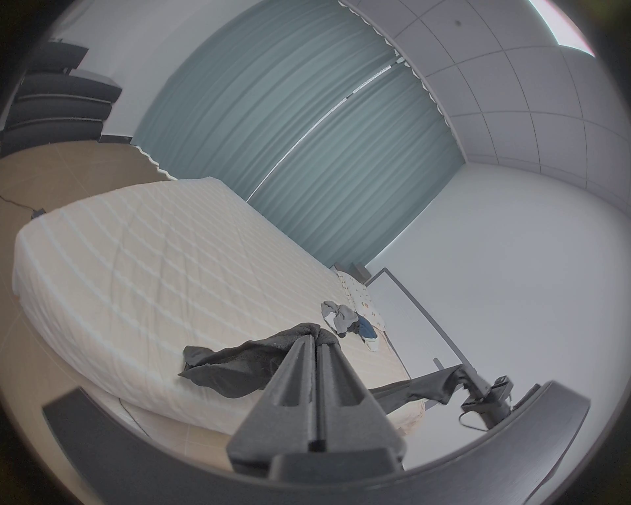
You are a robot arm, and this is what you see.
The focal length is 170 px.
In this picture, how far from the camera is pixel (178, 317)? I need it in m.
0.33 metres
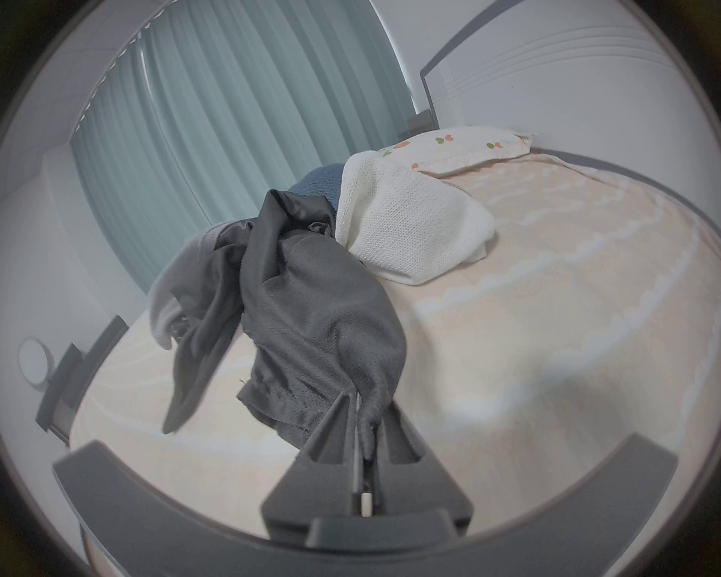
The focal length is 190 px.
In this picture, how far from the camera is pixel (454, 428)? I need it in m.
0.07 metres
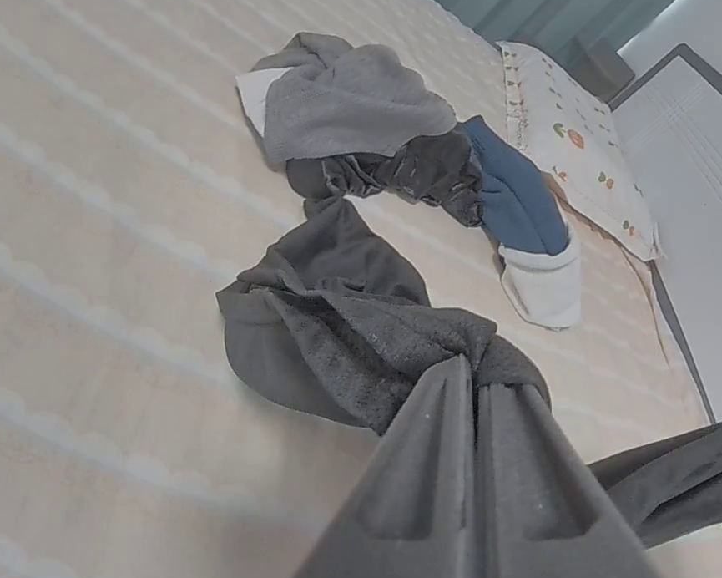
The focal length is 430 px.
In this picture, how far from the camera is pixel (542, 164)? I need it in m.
0.74 metres
